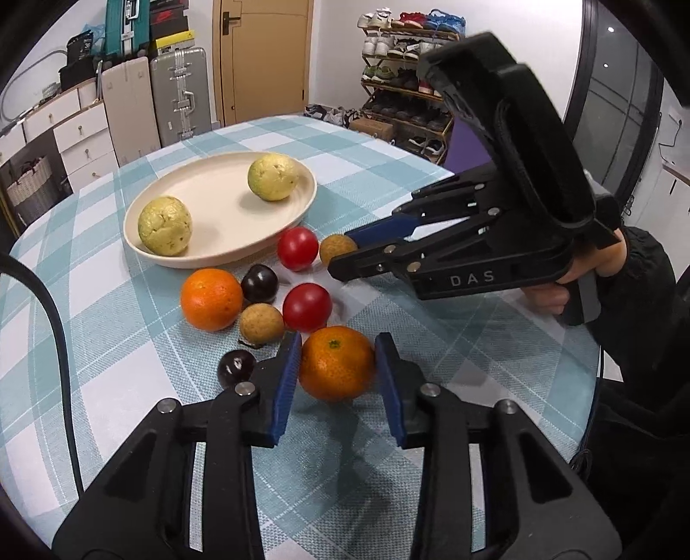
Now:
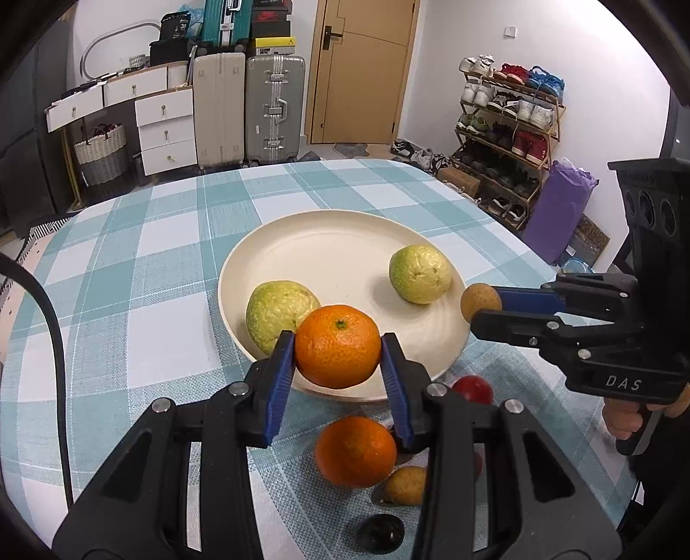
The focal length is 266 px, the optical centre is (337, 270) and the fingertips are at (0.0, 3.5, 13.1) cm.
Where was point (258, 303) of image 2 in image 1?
[143, 214]
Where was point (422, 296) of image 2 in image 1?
[272, 190]
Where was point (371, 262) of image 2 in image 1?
[240, 184]
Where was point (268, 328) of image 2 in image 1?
[148, 226]
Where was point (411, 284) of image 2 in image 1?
[260, 182]
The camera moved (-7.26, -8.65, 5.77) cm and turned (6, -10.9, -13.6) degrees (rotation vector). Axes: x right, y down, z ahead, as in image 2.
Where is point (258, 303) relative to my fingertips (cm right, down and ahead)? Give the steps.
Match in image 1: (143, 214)
Lens distortion: too large to triangulate
Estimated depth ≈ 16.5 cm
Right of the camera ≈ -5.1 cm
Down from the camera ≈ 2.2 cm
Offset = (right, down, depth) - fingertips = (-5.1, 2.2, 16.5) - (0.0, 3.5, 13.1) = (-5.1, -1.3, 3.4) cm
Is that point where the fingertips would close? no
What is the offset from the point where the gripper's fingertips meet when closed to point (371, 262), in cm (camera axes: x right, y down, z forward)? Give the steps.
Match in image 1: (240, 184)
Lens distortion: too large to triangulate
Estimated depth ≈ 28.4 cm
Right of the camera = (x - centre x) * depth / focal length = (371 - 337) * 28.4 / 266 = 3.6 cm
Down from the camera = (y - centre y) * depth / focal length = (262 - 270) * 28.4 / 266 = -0.9 cm
Offset = (right, down, depth) - fingertips = (3.6, -0.9, 28.4) - (0.0, 3.5, 13.1) = (3.6, -4.4, 15.3) cm
Is that point where the fingertips would close? no
